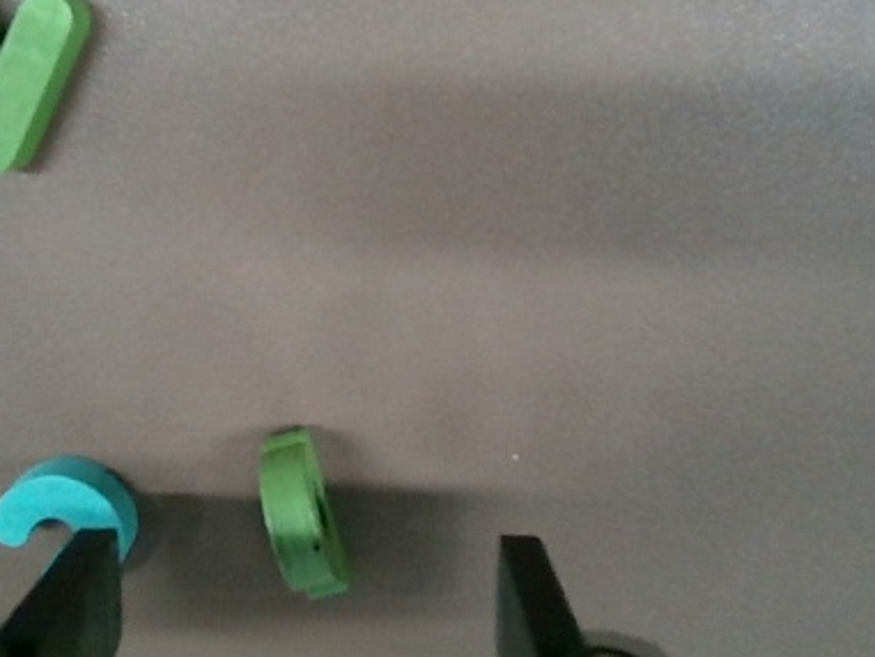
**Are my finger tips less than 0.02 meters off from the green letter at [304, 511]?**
No.

